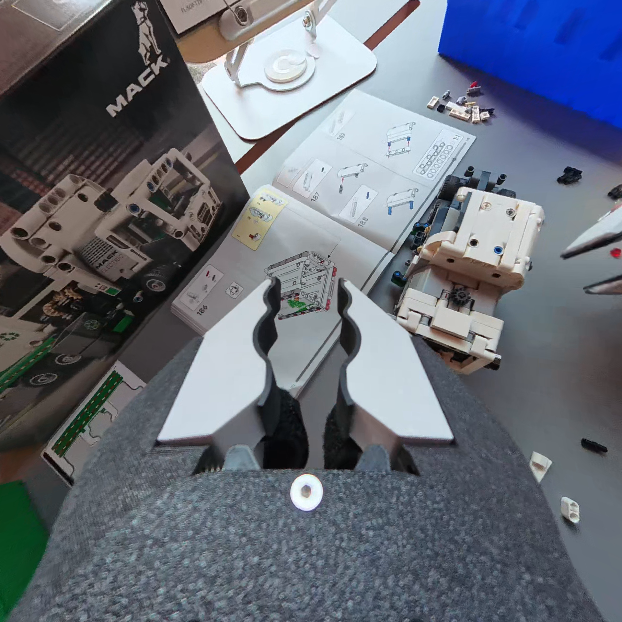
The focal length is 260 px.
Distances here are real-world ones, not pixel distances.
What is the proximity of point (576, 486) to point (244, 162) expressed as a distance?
48.1 centimetres

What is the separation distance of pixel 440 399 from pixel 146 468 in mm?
74

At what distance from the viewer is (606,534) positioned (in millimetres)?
207

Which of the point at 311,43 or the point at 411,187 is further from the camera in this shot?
the point at 311,43

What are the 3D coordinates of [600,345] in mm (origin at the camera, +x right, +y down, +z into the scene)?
(271, 32, 244)

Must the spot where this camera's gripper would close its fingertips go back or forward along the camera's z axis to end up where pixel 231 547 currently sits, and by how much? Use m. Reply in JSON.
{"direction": "back", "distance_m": 0.110}

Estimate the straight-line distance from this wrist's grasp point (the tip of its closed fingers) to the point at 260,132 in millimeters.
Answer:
311

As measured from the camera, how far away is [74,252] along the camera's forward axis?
0.197 metres

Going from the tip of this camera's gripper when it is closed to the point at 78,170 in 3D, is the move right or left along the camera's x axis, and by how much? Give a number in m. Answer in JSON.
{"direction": "left", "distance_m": 0.153}

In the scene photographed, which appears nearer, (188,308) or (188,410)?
(188,410)

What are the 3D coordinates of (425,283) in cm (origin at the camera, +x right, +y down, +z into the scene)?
(8.9, -2.2, 20.3)

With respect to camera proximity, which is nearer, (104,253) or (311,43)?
(104,253)

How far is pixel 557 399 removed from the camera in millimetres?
236

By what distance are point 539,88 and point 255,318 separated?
0.465 meters

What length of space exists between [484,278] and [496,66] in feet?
1.099

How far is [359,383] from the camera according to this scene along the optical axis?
0.077 meters

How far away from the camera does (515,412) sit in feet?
0.777

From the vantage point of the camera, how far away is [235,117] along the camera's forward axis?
36.6 cm

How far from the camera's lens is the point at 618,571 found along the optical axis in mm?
200

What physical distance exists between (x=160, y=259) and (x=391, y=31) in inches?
18.42

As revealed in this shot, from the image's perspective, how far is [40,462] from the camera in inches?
10.63

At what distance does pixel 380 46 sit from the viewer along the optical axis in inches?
14.90

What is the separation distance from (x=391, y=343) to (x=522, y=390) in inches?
9.12

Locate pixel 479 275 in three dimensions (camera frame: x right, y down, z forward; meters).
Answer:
(0.125, -0.026, 0.194)

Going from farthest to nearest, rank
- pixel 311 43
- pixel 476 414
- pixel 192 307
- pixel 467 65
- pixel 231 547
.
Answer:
pixel 311 43 > pixel 467 65 > pixel 192 307 > pixel 476 414 > pixel 231 547

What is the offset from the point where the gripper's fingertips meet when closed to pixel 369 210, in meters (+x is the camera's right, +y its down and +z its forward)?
(0.067, -0.101, 0.148)

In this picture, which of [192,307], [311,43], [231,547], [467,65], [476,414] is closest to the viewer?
[231,547]
